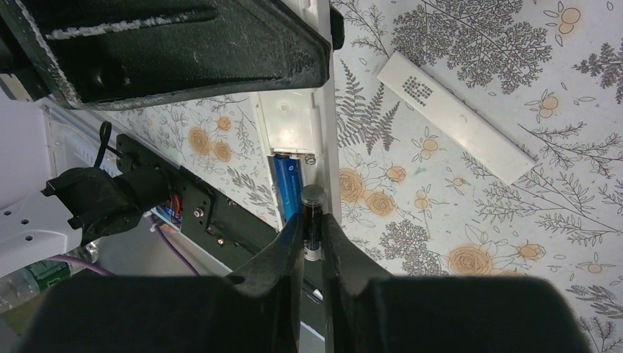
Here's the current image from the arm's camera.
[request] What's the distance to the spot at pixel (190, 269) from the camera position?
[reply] 0.543 meters
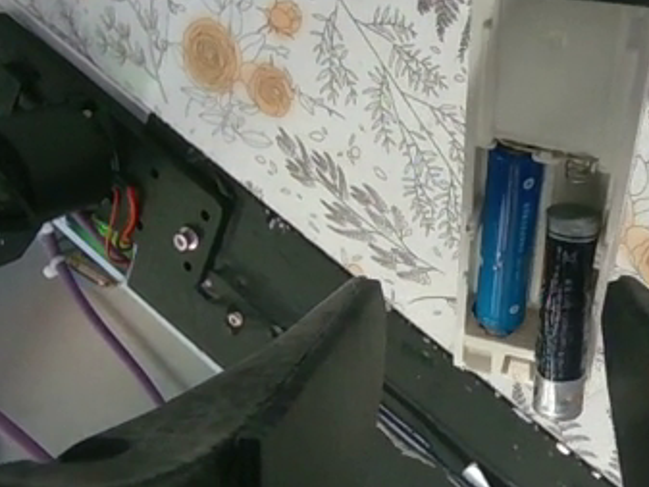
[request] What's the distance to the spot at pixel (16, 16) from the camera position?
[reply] 0.534 meters
